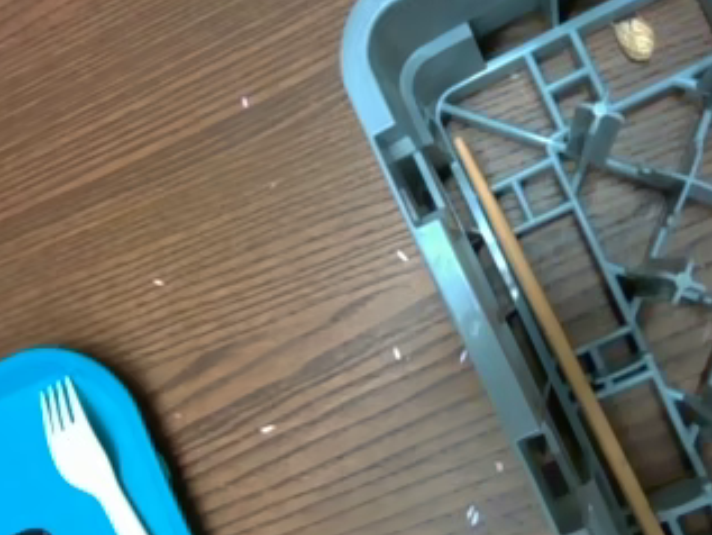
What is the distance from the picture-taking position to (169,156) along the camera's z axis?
341mm

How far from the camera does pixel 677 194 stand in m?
0.277

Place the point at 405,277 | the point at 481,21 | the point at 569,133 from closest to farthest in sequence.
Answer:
1. the point at 481,21
2. the point at 569,133
3. the point at 405,277

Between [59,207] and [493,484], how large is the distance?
9.31 inches

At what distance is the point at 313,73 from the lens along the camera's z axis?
0.324 meters

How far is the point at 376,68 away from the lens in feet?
0.708

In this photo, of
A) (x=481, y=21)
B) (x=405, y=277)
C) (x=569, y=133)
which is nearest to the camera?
(x=481, y=21)

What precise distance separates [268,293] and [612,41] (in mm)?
177

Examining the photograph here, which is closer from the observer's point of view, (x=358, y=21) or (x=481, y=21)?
(x=358, y=21)

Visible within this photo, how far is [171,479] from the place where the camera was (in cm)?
33.9

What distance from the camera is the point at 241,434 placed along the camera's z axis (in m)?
0.330

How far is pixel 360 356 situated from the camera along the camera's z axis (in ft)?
1.039

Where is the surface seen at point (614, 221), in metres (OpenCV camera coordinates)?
(0.104, -0.019, 0.288)

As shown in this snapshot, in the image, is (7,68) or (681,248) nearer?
(681,248)

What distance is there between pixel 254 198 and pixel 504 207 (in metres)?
0.111

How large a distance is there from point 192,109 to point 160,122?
0.016 metres

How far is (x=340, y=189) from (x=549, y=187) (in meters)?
0.089

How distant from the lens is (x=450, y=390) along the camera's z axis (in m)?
0.306

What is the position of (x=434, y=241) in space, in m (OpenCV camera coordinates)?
(0.023, -0.007, 0.204)

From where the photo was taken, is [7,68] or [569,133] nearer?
[569,133]

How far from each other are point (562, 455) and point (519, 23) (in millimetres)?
175

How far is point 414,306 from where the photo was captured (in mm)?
311

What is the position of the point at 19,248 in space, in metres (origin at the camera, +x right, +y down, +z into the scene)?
(-0.160, -0.009, 0.361)
